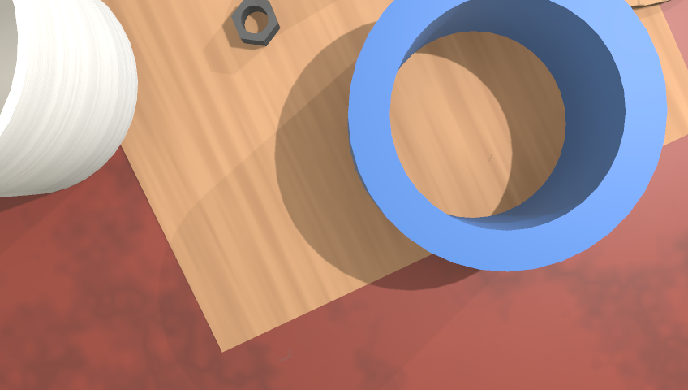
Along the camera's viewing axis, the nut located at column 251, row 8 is 8.6 in out.
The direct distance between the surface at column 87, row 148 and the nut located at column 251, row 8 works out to 3.2 in.
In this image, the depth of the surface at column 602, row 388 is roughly 9.1 in.
